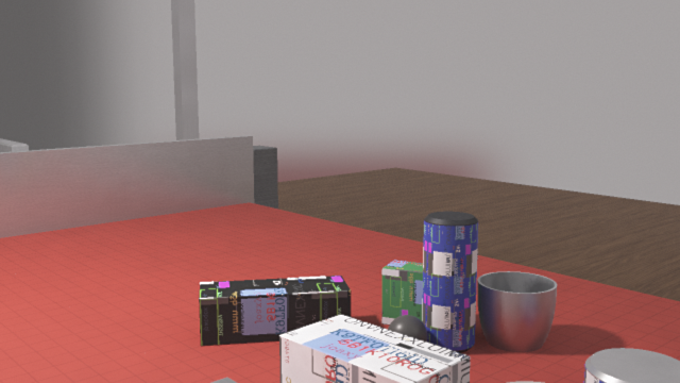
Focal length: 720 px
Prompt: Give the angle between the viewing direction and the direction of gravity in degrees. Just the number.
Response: 81

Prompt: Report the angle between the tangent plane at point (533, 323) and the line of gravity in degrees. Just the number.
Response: 8

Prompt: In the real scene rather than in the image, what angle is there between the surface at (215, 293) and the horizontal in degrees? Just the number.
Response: 1

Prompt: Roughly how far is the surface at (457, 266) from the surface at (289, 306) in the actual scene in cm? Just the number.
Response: 18

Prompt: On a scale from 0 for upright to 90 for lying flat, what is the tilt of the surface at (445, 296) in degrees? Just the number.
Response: 0

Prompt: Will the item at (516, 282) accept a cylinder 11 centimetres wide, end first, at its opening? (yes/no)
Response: no

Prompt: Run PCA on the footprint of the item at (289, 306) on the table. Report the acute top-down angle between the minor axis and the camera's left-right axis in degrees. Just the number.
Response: 80

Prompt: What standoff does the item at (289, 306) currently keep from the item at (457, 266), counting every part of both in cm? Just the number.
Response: 7

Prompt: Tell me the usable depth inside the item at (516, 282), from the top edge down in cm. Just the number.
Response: 6

